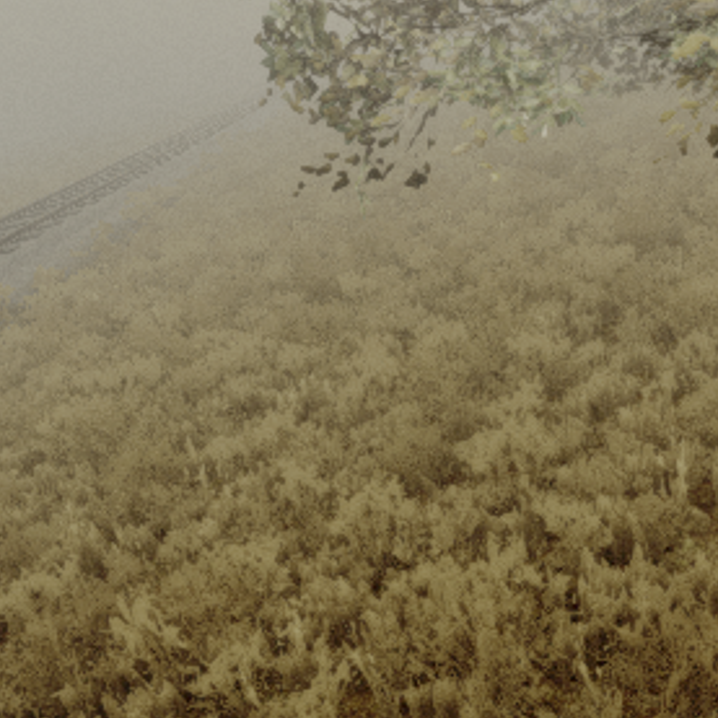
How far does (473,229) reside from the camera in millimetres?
12633

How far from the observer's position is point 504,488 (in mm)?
6239

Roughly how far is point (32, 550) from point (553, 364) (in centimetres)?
435

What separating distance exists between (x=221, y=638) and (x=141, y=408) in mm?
4443

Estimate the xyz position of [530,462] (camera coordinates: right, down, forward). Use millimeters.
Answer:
(1340, 761, 6443)

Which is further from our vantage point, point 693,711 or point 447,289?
point 447,289

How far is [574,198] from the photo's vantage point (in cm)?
1281

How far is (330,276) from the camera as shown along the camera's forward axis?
11748mm

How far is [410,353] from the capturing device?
911cm

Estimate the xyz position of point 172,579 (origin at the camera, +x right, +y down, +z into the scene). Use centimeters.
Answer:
(-106, 125, 546)

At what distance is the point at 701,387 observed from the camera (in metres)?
6.55

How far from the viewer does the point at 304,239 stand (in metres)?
13.7

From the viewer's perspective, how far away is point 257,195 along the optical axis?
19.6m

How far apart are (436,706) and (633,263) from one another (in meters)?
6.10

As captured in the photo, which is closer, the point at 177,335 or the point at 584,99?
the point at 177,335

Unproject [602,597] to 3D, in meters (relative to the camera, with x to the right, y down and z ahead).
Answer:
(1.44, 1.35, 4.95)

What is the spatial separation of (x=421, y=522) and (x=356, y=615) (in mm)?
787

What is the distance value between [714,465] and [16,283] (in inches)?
526

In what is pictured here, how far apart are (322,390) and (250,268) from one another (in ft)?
14.8

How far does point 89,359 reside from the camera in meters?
11.5

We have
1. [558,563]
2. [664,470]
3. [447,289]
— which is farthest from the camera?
[447,289]

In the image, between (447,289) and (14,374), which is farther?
(14,374)

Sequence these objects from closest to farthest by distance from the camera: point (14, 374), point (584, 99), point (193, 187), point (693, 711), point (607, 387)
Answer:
1. point (693, 711)
2. point (607, 387)
3. point (14, 374)
4. point (584, 99)
5. point (193, 187)
